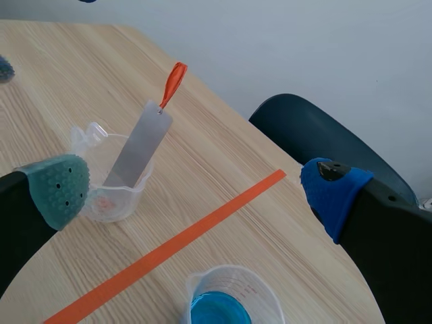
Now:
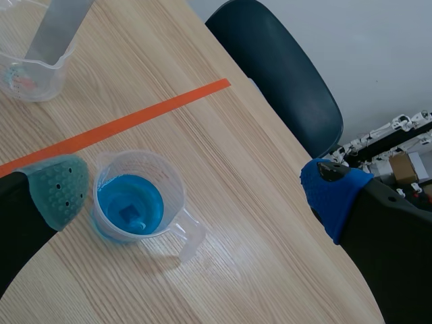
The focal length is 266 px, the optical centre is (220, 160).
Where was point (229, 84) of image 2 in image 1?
[284, 174]
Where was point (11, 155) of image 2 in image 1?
[94, 281]
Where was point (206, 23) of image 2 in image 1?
[250, 121]
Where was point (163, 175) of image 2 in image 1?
[249, 289]
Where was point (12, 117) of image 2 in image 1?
[94, 240]
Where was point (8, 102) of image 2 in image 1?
[91, 225]
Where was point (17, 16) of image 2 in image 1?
[103, 149]
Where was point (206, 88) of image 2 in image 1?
[264, 182]
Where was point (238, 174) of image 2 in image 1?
[318, 272]
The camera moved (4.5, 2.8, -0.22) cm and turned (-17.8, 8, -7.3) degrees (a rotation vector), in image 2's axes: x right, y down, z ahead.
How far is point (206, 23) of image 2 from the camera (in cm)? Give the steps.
Same point in image 1: (250, 121)
Lens distortion: small
With the camera's turn undone = (250, 121) rotated by (17.8, -8, 7.3) degrees = (224, 33)
Shift in x = 224 - 206 = 18 px
Pixels from centre = 224 - 220 = 4 px
Depth = (focal length × move right - pixels from centre × move ahead) / shift = (266 × 4.5 - 4 × (-0.22)) / 18 = (1197 - (-0.88)) / 18 = 1197.88 / 18 = 66.5 cm
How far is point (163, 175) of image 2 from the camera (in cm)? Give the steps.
Same point in image 1: (249, 289)
Lens distortion: small
With the camera's turn undone = (249, 289) rotated by (17.8, -8, 7.3) degrees = (201, 198)
Shift in x = 201 - 163 = 38 px
Pixels from centre = 201 - 220 = -19 px
Depth = (focal length × move right - pixels from centre × move ahead) / shift = (266 × 4.5 - (-19) × (-0.22)) / 38 = (1197 - 4.18) / 38 = 1192.82 / 38 = 31.4 cm
